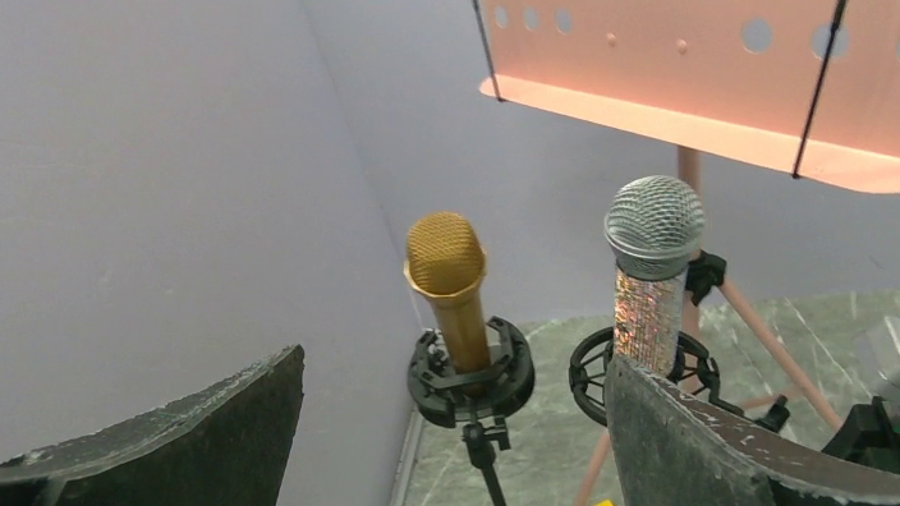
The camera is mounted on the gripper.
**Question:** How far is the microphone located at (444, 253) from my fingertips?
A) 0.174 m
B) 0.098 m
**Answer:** A

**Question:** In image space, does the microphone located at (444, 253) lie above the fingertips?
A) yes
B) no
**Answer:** A

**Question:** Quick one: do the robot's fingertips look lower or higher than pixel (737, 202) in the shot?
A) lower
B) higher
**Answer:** A

